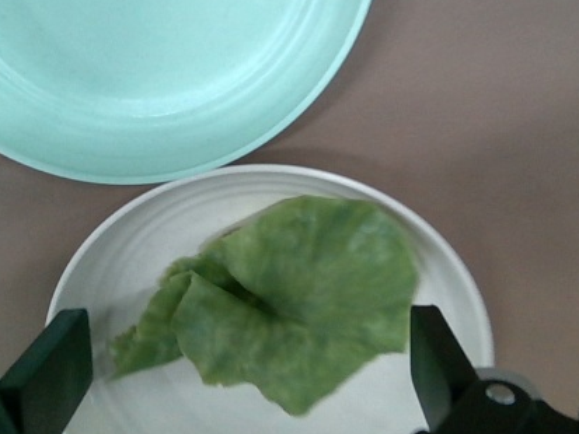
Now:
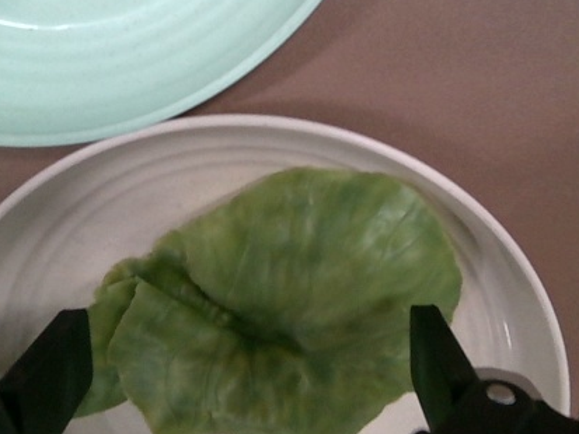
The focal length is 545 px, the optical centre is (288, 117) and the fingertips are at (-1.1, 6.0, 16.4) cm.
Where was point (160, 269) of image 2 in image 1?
[206, 265]
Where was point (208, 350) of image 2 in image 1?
[241, 322]
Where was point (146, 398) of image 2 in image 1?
[197, 355]
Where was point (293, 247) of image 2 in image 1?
[300, 250]
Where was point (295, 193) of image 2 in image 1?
[302, 214]
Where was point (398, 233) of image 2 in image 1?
[373, 242]
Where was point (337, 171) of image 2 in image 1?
[331, 199]
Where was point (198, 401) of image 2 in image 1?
[234, 356]
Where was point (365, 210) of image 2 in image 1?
[350, 226]
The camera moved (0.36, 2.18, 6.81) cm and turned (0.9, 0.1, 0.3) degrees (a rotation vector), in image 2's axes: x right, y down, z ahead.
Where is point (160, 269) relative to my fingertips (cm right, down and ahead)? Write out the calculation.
Match in image 1: (206, 265)
Lens distortion: small
Corrected for the turn = (206, 265) rotated by (-0.9, -0.1, -0.3) degrees = (205, 275)
Disparity in x = 205 - 160 = 45 px
Pixels from centre = 205 - 288 = -83 px
Depth = (focal length * move right - pixels from centre * move ahead) / disparity = (545 * 0.36 - (-83) * 6.81) / 45 = (196.2 - (-565.23)) / 45 = 761.43 / 45 = 16.9 cm
Right of the camera = (x - centre x) * depth / focal length = (160 - 288) * 16.9 / 545 = -4.0 cm
Down from the camera = (y - centre y) * depth / focal length = (269 - 117) * 16.9 / 545 = 4.7 cm
From the fingertips = (right, down, depth) - fingertips = (-4.0, 4.7, 16.9) - (-1.1, 6.0, 16.4) = (-2.9, -1.3, 0.5) cm
Between the fingers? maybe
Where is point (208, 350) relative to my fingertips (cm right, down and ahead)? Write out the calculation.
Match in image 1: (241, 322)
Lens distortion: small
Corrected for the turn = (241, 322) rotated by (-0.9, -0.1, -0.3) degrees = (241, 332)
Disparity in x = 241 - 208 = 33 px
Pixels from centre = 241 - 288 = -47 px
Depth = (focal length * move right - pixels from centre * move ahead) / disparity = (545 * 0.36 - (-47) * 6.81) / 33 = (196.2 - (-320.07)) / 33 = 516.27 / 33 = 15.6 cm
Right of the camera = (x - centre x) * depth / focal length = (208 - 288) * 15.6 / 545 = -2.3 cm
Down from the camera = (y - centre y) * depth / focal length = (350 - 117) * 15.6 / 545 = 6.7 cm
From the fingertips = (right, down, depth) - fingertips = (-2.3, 6.7, 15.6) - (-1.1, 6.0, 16.4) = (-1.2, 0.7, -0.8) cm
Between the fingers? yes
